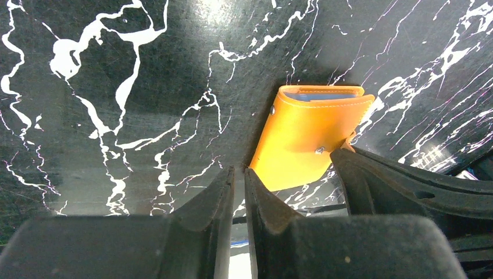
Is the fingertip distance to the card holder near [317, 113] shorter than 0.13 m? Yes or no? Yes
